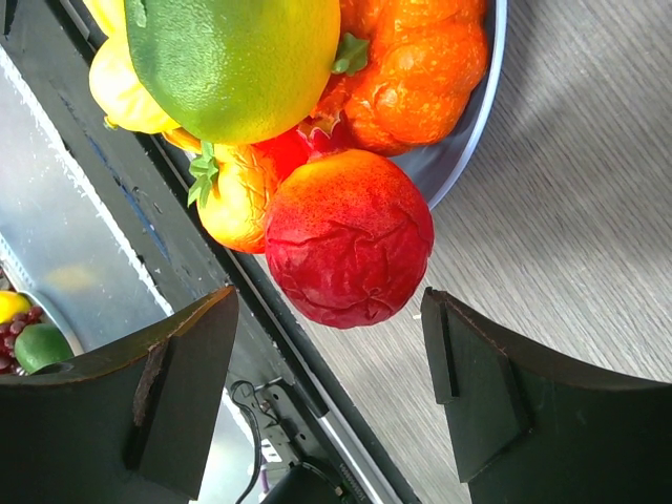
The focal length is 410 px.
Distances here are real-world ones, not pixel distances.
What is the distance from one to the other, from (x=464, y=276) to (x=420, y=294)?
0.029 metres

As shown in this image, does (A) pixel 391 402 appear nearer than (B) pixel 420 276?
No

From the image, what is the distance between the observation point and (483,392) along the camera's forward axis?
0.310 feet

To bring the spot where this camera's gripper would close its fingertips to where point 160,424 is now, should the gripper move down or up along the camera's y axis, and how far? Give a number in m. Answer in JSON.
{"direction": "down", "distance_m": 0.019}

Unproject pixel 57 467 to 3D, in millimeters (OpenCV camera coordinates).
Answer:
(-42, 32, 61)

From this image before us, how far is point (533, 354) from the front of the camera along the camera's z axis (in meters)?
0.087

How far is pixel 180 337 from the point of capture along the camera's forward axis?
3.88 inches

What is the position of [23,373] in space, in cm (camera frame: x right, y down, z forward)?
(-47.1, 18.2, 61.0)

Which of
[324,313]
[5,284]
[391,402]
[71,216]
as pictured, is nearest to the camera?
[324,313]

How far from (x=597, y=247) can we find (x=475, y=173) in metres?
0.060

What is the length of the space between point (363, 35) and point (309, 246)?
0.072m

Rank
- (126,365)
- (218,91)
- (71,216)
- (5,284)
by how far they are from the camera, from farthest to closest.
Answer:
(5,284) → (71,216) → (218,91) → (126,365)

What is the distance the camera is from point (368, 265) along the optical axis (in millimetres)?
127

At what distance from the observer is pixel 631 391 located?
47 millimetres

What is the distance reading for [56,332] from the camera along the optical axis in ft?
1.988

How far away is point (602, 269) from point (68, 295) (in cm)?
63.6

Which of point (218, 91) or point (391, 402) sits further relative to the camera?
point (391, 402)

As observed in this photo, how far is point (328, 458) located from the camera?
332 mm

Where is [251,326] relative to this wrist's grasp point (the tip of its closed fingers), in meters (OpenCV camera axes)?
(-0.068, 0.044, 0.191)

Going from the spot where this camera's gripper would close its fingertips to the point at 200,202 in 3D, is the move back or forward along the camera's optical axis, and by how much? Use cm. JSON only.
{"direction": "forward", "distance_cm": 4.5}

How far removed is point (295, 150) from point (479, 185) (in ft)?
0.282

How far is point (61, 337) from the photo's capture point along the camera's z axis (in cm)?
60.5

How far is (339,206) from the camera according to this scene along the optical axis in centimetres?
12.8

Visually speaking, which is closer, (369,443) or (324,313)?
(324,313)

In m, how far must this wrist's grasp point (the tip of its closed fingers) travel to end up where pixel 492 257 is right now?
0.093

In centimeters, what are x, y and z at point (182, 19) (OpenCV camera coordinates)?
(-4.0, -5.9, 10.4)

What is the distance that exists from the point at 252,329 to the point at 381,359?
12.3 cm
